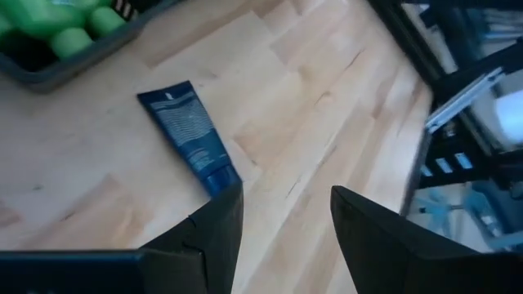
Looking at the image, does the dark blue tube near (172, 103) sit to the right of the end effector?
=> nope
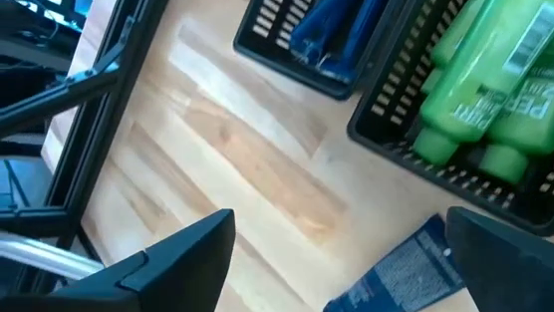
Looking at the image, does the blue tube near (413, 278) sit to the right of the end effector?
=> yep
